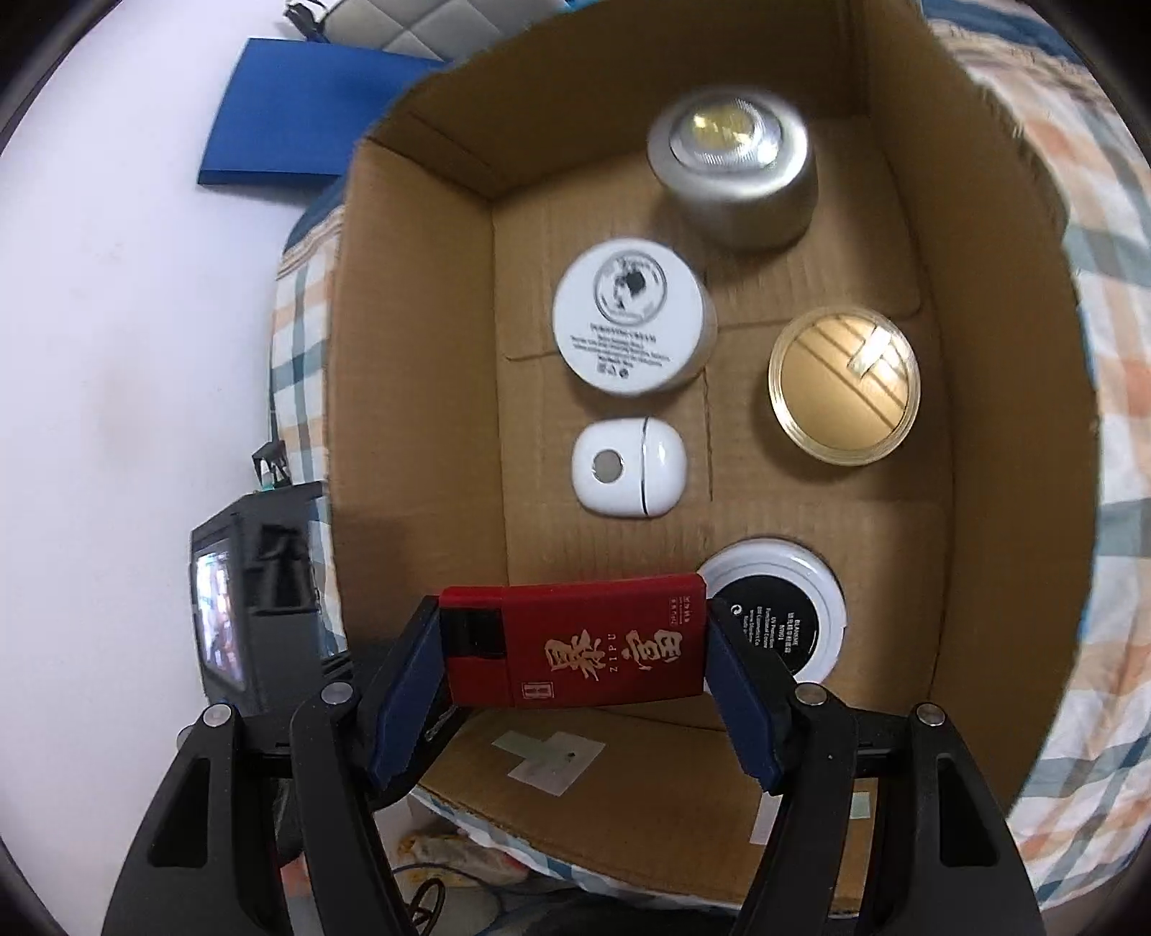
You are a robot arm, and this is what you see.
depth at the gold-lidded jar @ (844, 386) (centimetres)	14.3
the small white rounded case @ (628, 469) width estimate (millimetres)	55
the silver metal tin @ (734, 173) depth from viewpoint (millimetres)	126
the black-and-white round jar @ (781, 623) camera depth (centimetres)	15.9
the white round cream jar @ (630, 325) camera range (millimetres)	174
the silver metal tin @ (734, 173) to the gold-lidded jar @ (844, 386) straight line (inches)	3.6
